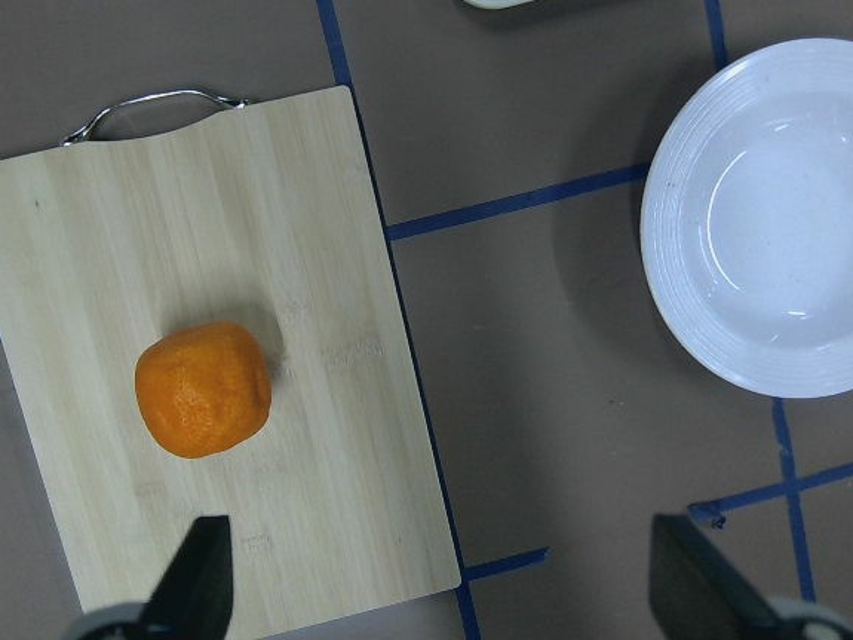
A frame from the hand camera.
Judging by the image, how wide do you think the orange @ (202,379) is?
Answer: 7.0 centimetres
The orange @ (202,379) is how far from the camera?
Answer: It's roughly 36.4 centimetres from the lens.
